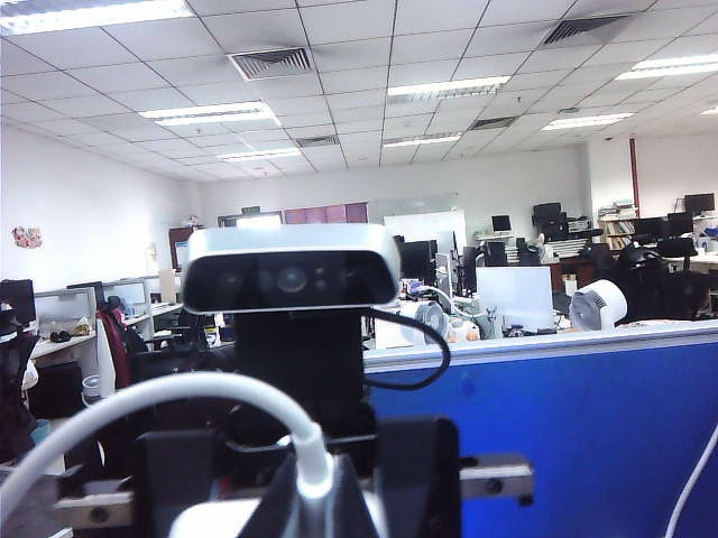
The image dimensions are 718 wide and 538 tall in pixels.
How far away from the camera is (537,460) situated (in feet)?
2.075

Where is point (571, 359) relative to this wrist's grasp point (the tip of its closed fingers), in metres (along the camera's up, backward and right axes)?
(-0.076, -0.532, 0.262)

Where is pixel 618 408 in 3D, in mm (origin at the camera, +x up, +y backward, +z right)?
(-173, -628, 310)

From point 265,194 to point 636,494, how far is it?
6914mm

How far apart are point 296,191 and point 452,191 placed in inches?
85.93

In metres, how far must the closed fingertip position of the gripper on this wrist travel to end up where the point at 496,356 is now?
0.568

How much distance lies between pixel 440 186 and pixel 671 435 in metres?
6.657

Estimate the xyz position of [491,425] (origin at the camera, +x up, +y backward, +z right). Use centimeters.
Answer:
(-19.5, -63.2, 15.6)

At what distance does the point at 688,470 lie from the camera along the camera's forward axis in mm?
629

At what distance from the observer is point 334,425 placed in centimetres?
25.1

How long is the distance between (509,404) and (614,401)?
0.127 m

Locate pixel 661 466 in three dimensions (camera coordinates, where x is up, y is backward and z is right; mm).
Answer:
(-246, -630, 364)

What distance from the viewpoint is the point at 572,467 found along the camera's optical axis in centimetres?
63.2

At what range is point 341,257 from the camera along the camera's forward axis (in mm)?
227

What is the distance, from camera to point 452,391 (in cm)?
63.2

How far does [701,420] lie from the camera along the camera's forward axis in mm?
627

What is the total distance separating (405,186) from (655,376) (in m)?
6.647

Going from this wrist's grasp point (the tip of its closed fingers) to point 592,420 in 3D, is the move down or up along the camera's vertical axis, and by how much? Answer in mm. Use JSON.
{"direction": "down", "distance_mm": 151}

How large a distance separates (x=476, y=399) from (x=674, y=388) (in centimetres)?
24.1

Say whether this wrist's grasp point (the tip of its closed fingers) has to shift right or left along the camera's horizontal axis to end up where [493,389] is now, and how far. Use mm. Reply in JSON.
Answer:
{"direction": "right", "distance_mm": 166}

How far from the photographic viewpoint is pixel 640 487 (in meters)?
0.631

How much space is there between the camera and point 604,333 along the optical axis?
2.174 feet
